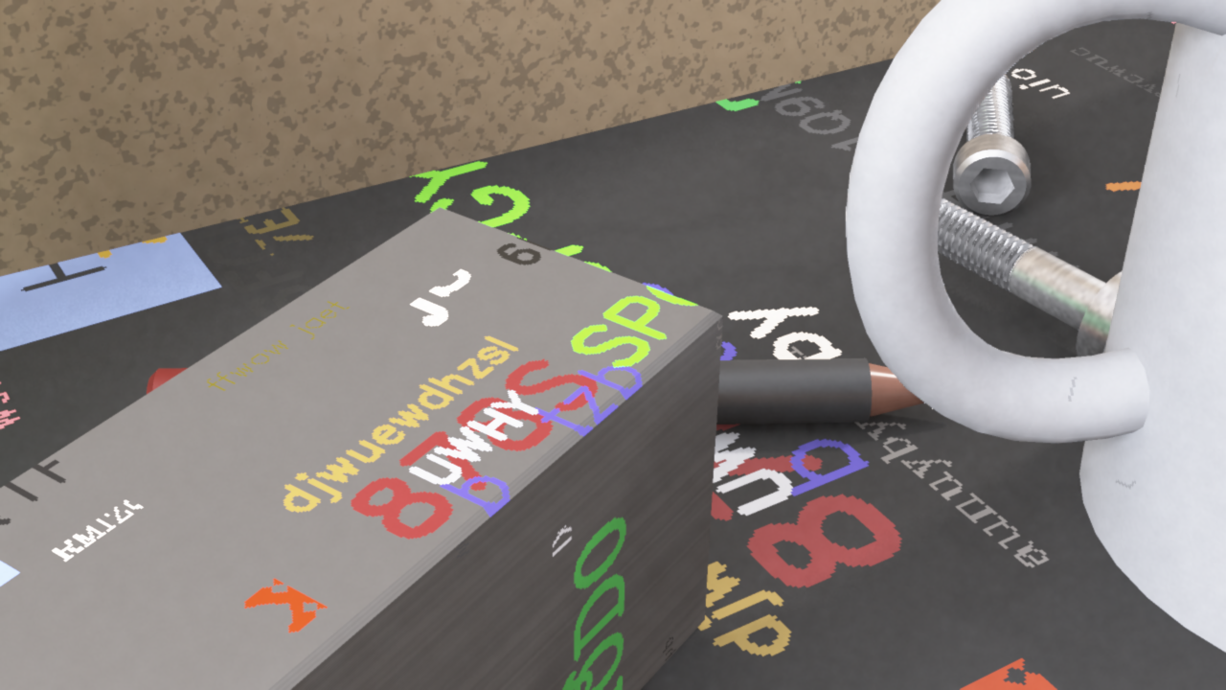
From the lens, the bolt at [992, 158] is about 0.271 m away.
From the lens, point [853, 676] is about 0.192 m away.
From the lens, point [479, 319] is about 0.171 m away.
